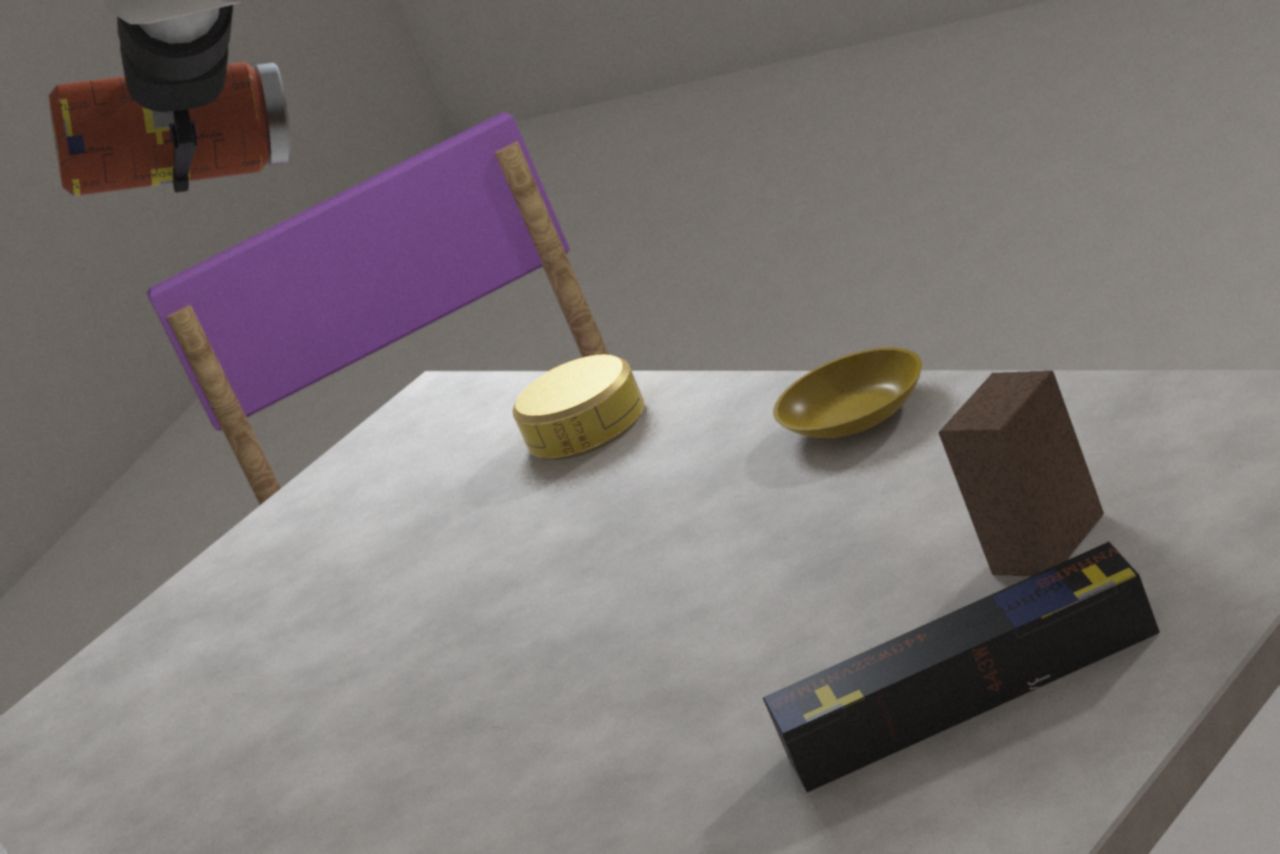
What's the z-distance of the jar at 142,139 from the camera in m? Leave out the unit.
1.74
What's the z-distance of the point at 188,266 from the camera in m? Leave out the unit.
5.15
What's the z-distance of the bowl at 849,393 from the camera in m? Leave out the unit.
1.76
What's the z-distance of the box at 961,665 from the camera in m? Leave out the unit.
1.37
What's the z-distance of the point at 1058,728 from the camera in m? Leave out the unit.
1.35
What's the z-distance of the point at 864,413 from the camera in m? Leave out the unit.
1.73
